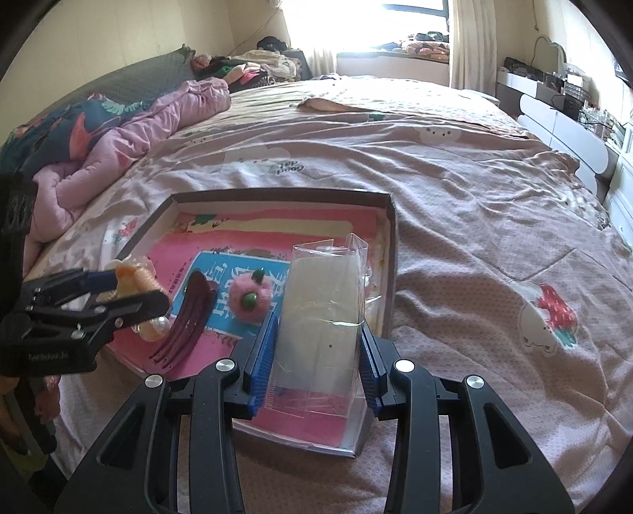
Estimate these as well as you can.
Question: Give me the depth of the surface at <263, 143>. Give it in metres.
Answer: Somewhere near 0.420 m.

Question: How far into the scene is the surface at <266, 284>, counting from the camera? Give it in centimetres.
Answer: Approximately 18.8 cm.

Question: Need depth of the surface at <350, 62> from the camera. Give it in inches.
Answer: Somewhere near 75.6 in.

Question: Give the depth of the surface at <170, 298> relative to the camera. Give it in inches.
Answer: Somewhere near 8.6 in.

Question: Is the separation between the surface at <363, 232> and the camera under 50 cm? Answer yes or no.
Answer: Yes.

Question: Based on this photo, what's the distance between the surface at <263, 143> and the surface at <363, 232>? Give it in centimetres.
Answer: They're about 29.9 cm apart.

